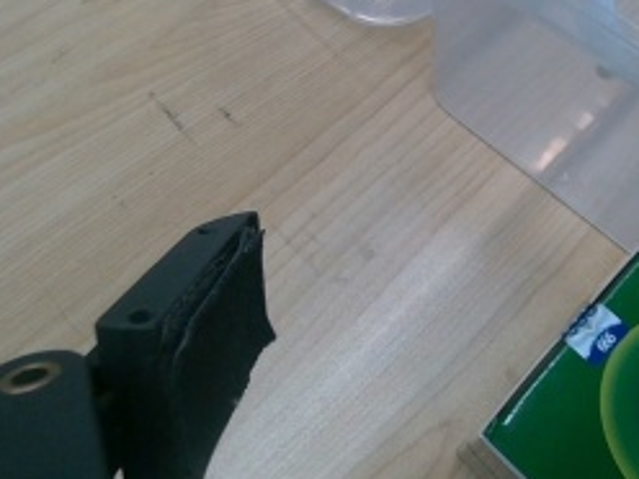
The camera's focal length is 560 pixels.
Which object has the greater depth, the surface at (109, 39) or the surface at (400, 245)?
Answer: surface at (109, 39)
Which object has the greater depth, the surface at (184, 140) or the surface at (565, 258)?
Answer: surface at (184, 140)
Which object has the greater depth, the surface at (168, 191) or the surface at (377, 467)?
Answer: surface at (168, 191)
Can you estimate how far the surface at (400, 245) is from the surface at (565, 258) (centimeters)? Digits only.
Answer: 7.1
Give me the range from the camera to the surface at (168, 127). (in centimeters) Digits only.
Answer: 28.0
